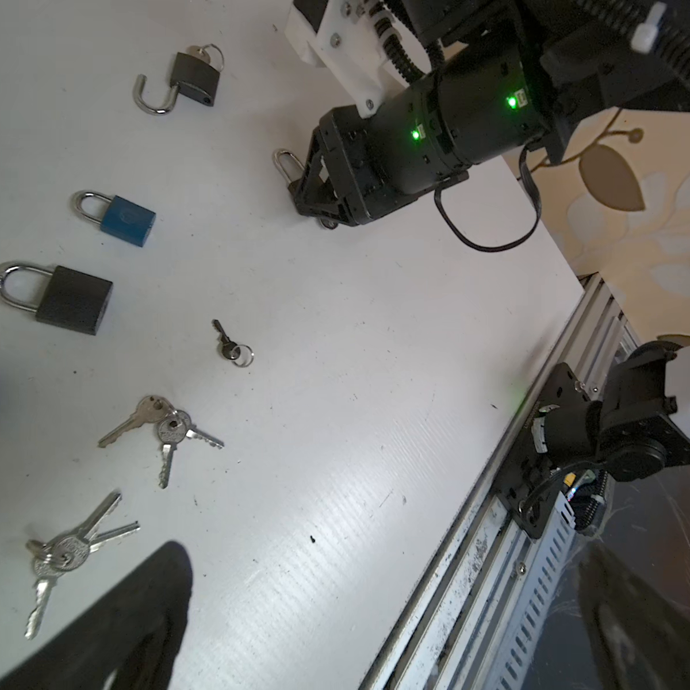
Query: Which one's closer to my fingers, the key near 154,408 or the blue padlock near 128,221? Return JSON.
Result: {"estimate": "key"}
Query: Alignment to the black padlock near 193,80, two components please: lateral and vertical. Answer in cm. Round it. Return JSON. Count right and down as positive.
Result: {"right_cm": -15, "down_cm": -13}
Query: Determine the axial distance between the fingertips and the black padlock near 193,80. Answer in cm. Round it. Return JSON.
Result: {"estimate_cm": 29}
